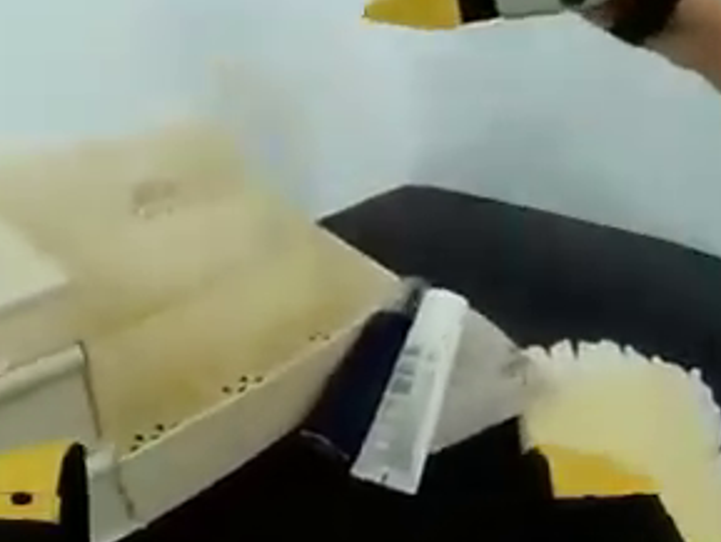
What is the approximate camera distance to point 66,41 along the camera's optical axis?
0.32 meters

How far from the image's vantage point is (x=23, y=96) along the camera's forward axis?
312 millimetres

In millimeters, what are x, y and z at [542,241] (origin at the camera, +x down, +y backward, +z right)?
(-30, -574, 207)

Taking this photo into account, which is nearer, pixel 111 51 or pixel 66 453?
pixel 66 453

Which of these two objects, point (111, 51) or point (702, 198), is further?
point (702, 198)

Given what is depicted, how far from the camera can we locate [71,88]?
34.2 cm

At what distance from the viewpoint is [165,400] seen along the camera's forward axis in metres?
0.31

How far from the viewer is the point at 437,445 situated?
0.954ft

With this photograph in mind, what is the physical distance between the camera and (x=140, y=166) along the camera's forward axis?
393 mm

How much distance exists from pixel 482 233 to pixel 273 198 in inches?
11.03

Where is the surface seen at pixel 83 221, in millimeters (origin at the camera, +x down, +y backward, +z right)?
(-35, -362, -209)

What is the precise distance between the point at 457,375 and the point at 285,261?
16.0 cm

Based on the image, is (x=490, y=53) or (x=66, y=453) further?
(x=490, y=53)

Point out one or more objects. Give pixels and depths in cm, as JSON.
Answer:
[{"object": "white label", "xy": [410, 390], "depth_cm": 28.4}, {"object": "black table", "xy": [609, 278], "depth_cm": 49.2}]

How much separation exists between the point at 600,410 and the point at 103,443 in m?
0.27

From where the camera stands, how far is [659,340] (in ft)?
1.28

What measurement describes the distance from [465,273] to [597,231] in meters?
0.22

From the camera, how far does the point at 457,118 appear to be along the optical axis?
693mm
